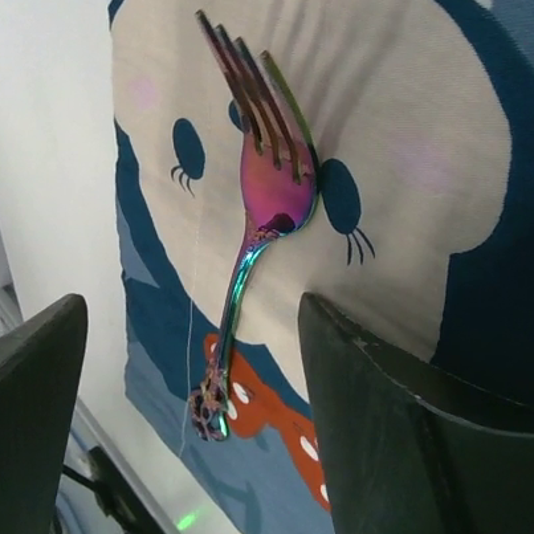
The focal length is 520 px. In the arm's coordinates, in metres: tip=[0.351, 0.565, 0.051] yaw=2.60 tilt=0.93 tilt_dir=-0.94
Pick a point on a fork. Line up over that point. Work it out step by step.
Fork: pixel (277, 151)
Where the gripper would land: (244, 273)
Offset right in the image ~ 0.010 m
Offset up in the image ~ 0.045 m
Image right, in the arm's axes = (cos(yaw), sin(yaw)) = (cos(2.60), sin(2.60)) = (-0.857, 0.516)
Image up, in the arm's axes = (-sin(yaw), cos(yaw)) = (-0.516, -0.857)
Move = offset right * image right + offset up * image up = 0.010 * (-0.857, 0.516) + 0.045 * (-0.516, -0.857) = (-0.032, -0.033) m
Goal = tip + move = (0.351, 0.565) + (-0.032, -0.033) = (0.319, 0.532) m
Distance to move = sqrt((-0.032)**2 + (-0.033)**2) = 0.046 m
Lined up before the move (within 0.02 m)? 0.046 >= 0.02, so no
